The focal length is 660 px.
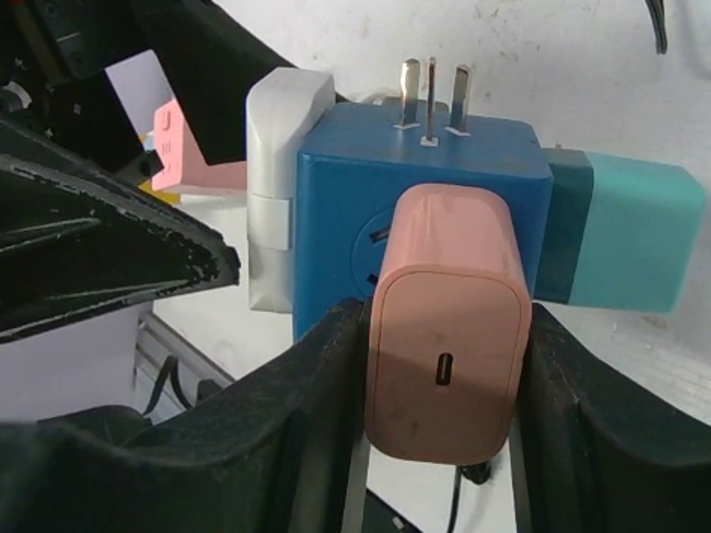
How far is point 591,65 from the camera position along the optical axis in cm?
27.7

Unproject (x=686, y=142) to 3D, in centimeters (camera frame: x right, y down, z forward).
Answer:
(13.0, -4.9, 24.0)

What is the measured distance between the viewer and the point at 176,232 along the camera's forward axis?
171 mm

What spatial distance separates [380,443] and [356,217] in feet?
0.176

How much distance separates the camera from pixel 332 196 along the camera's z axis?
15.2 cm

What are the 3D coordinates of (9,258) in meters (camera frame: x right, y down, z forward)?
(-0.091, -0.003, 0.190)

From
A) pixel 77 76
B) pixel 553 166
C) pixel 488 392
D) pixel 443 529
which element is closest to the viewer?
pixel 488 392

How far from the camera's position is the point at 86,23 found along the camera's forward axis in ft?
0.783

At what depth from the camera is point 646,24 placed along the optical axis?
254 millimetres

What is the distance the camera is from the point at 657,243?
0.551 feet

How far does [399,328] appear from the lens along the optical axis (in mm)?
113

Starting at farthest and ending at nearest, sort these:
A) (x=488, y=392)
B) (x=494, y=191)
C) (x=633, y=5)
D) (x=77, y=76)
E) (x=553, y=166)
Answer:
(x=633, y=5)
(x=77, y=76)
(x=553, y=166)
(x=494, y=191)
(x=488, y=392)

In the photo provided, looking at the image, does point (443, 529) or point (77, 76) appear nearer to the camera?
point (77, 76)

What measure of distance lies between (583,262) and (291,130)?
0.278 ft

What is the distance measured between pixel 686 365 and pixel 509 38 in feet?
0.591

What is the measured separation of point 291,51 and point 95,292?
0.363 m

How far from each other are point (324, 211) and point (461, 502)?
9.78 inches

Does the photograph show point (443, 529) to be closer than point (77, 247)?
No

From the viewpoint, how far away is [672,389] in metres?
0.247

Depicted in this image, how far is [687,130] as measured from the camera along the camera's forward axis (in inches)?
9.41

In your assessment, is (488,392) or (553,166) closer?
(488,392)

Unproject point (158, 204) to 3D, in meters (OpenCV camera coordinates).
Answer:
(-0.049, -0.016, 0.173)
